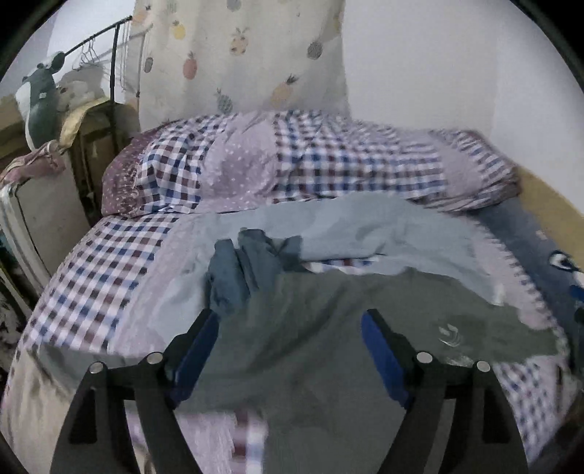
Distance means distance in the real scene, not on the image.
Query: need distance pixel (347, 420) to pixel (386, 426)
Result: Estimated: 5.7 centimeters.
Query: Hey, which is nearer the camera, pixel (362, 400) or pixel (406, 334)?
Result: I'd say pixel (362, 400).
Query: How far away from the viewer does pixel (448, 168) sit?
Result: Around 66.4 centimeters.
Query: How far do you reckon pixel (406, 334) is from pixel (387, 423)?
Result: approx 15.6 centimeters
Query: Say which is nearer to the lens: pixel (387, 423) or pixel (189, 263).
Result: Looks like pixel (387, 423).
